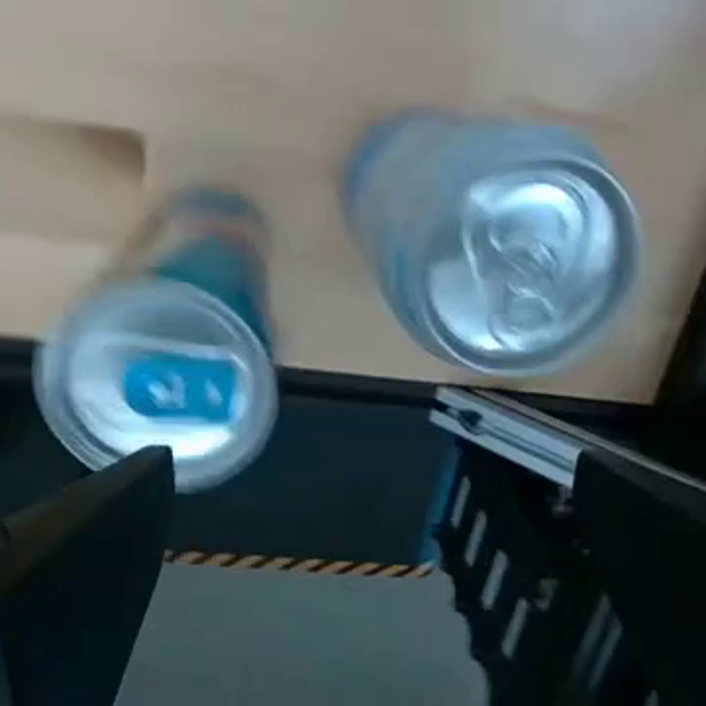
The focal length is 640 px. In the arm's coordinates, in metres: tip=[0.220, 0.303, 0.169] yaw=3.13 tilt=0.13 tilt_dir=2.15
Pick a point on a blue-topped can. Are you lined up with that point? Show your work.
Blue-topped can: at (161, 385)
Spot straight below the gripper: (310, 209)
Gap right in the picture ≈ -0.043 m
Gap up in the picture ≈ -0.006 m
Picture right, in the arm's axes = (cos(yaw), sin(yaw)) = (cos(3.13), sin(3.13)) = (-1.000, 0.012)
Picture up, in the arm's axes = (-sin(yaw), cos(yaw)) = (-0.012, -1.000)
Move = gap right × picture right + gap up × picture up = -0.043 × (-1.000, 0.012) + (-0.006) × (-0.012, -1.000) = (0.043, 0.005) m
Goal = tip + move = (0.220, 0.303) + (0.043, 0.005) = (0.263, 0.308) m
Length of the move = √(0.043² + 0.005²) = 0.043 m
Lined up (within 0.02 m)? 0.043 ≥ 0.02, so no
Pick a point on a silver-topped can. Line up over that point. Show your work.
Silver-topped can: at (522, 244)
Spot straight below the gripper: (310, 209)
Gap right in the picture ≈ 0.044 m
Gap up in the picture ≈ 0.022 m, ignoring height (the point only appears below the landing spot because of the viewpoint)
Picture right, in the arm's axes = (cos(yaw), sin(yaw)) = (cos(3.13), sin(3.13)) = (-1.000, 0.012)
Picture up, in the arm's axes = (-sin(yaw), cos(yaw)) = (-0.012, -1.000)
Move = gap right × picture right + gap up × picture up = 0.044 × (-1.000, 0.012) + 0.022 × (-0.012, -1.000) = (-0.044, -0.021) m
Goal = tip + move = (0.220, 0.303) + (-0.044, -0.021) = (0.176, 0.282) m
Length of the move = √((-0.044)² + (-0.021)²) = 0.049 m
Already lined up (within 0.02 m)? 0.049 ≥ 0.02, so no
